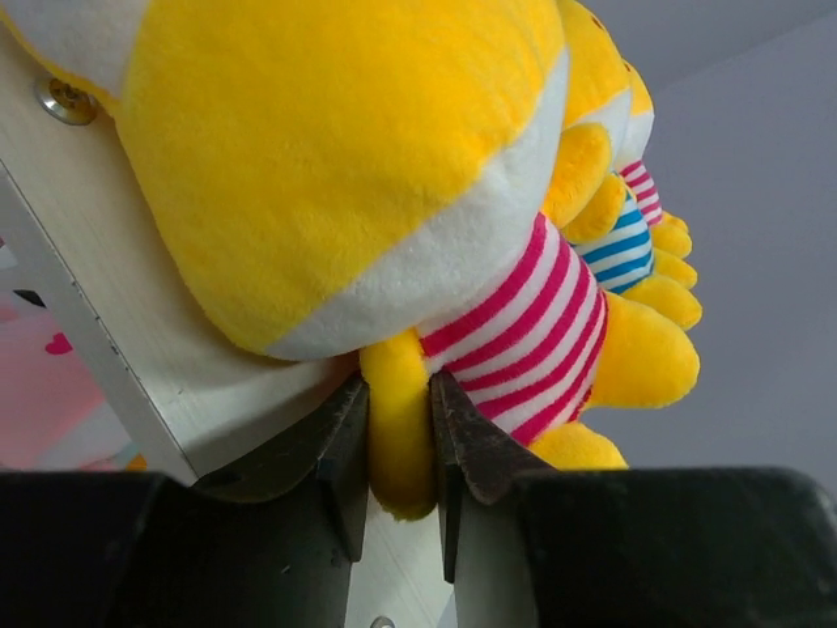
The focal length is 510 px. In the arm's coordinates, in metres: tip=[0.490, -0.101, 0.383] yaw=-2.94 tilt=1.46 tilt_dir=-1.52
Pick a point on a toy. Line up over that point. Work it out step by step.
Toy: at (379, 216)
Where the gripper would land: (402, 377)
Offset right in the image ≈ -0.052 m
Offset up in the image ≈ 0.007 m
Image right, in the arm's axes = (cos(yaw), sin(yaw)) = (cos(-2.94), sin(-2.94)) = (-0.980, -0.200)
Image up, in the arm's axes = (-sin(yaw), cos(yaw)) = (0.200, -0.980)
Move = offset right × image right + offset up × image up = -0.052 × (-0.980, -0.200) + 0.007 × (0.200, -0.980) = (0.052, 0.004) m
Goal = tip + move = (0.490, -0.101) + (0.052, 0.004) = (0.542, -0.097) m
Length of the move = √(0.052² + 0.004²) = 0.052 m
Lined up before the move (within 0.02 m)? 0.052 ≥ 0.02, so no
